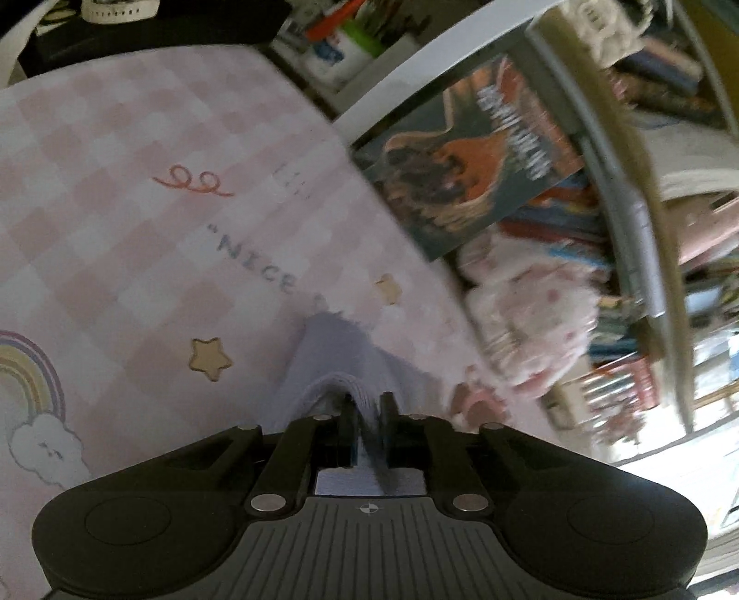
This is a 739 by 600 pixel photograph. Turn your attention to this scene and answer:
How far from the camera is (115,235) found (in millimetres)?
153

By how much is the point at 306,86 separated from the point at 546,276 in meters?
0.424

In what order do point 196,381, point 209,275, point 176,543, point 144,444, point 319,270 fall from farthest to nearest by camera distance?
point 319,270 → point 209,275 → point 196,381 → point 144,444 → point 176,543

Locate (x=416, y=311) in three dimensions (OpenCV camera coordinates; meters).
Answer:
(0.049, -0.007, 0.363)

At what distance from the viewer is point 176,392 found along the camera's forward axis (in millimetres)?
154

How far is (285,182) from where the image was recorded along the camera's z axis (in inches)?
11.16

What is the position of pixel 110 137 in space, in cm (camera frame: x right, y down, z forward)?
(-17.8, -12.3, 16.1)

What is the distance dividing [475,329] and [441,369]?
133 mm

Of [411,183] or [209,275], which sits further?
[411,183]

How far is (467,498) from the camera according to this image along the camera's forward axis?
0.060m

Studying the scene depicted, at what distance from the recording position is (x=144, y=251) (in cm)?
16.6

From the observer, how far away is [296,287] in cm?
24.8

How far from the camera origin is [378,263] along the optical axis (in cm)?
34.4

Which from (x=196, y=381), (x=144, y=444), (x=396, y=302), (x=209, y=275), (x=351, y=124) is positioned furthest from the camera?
(x=351, y=124)

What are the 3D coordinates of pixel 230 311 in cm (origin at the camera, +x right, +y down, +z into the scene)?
(-8.5, -0.4, 19.8)

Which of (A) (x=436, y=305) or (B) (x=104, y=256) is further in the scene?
(A) (x=436, y=305)

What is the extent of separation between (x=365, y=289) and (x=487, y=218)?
18.5 cm

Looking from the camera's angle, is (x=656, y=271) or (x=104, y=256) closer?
(x=104, y=256)

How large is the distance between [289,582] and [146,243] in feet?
0.635

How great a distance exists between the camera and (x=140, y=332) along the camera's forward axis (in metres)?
0.150

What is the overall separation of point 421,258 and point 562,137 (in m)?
0.237

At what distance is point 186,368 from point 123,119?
0.190m

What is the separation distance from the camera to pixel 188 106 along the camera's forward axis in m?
0.224
